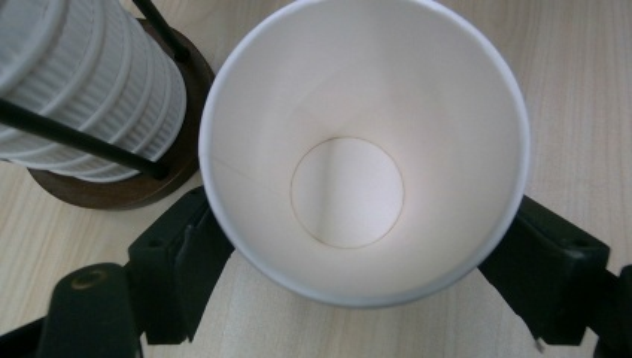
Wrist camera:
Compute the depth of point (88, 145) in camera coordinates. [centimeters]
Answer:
11.3
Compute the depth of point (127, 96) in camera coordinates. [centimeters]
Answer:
12.5
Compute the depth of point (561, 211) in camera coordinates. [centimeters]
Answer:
15.8
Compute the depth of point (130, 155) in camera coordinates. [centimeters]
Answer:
13.5
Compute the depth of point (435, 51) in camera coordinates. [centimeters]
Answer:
7.9
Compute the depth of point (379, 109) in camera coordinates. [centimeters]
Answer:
11.8
